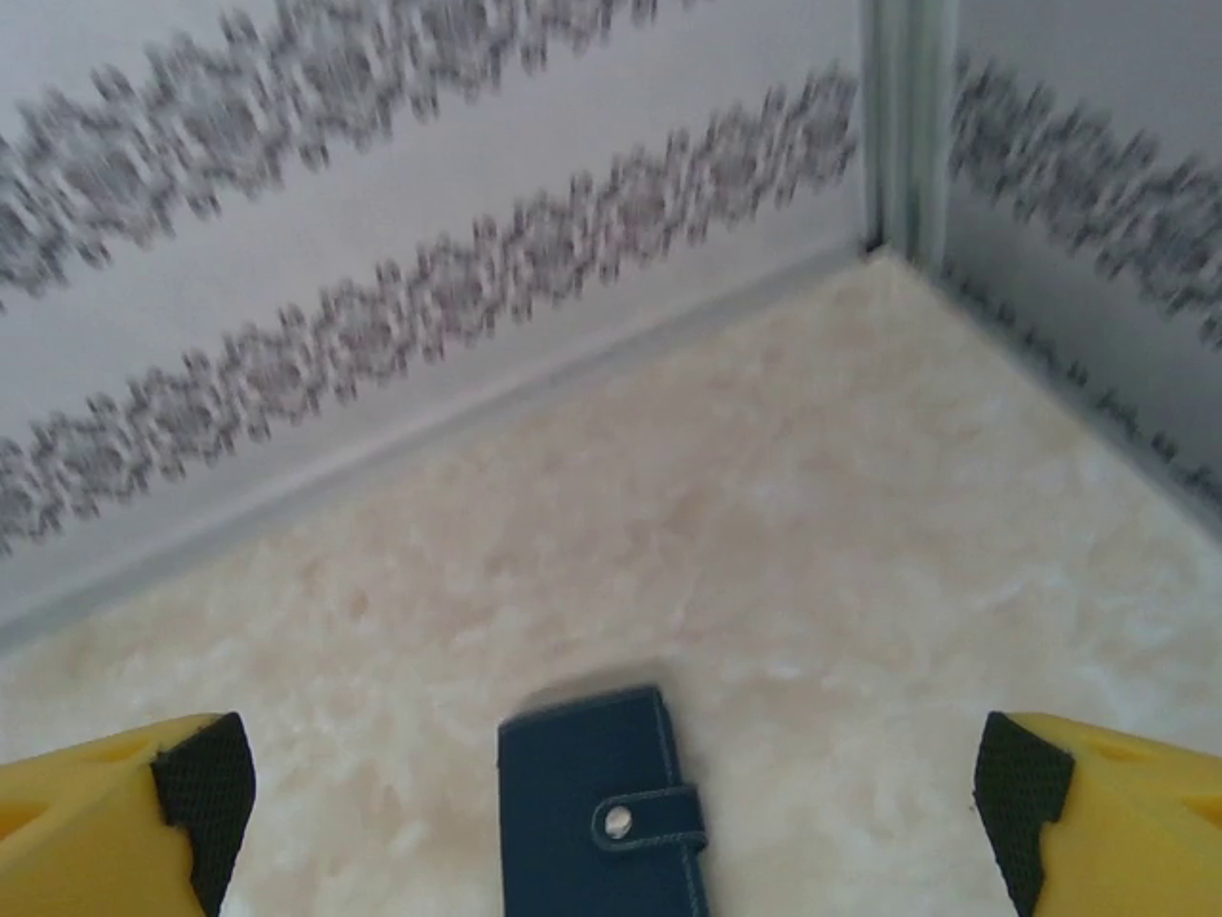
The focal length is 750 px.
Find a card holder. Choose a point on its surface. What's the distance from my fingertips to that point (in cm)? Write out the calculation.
Where the fingertips would meet: at (616, 750), depth ≈ 9.3 cm
Card holder: at (596, 805), depth ≈ 28.8 cm
Ahead = object depth − fingertip depth = 28.8 − 9.3 = 19.5 cm
Right of the fingertips ≈ -0.6 cm
Down from the fingertips ≈ 9.5 cm
Straight-line distance = √(ahead² + right² + down²) = √(19.5² + (-0.6)² + 9.5²) = 21.7 cm
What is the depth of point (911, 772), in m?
0.283
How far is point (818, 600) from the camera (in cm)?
33.8
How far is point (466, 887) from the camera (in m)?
0.301
